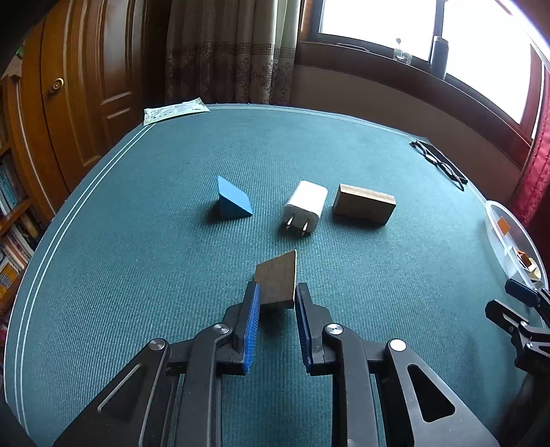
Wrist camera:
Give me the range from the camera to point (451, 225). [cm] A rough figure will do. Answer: 22cm.
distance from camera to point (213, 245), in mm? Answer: 159mm.
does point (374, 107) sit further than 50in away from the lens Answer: No.
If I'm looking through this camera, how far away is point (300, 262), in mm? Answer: 157mm.
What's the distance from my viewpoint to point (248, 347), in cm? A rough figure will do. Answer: 7cm.
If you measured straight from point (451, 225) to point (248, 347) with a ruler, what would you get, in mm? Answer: 295mm.
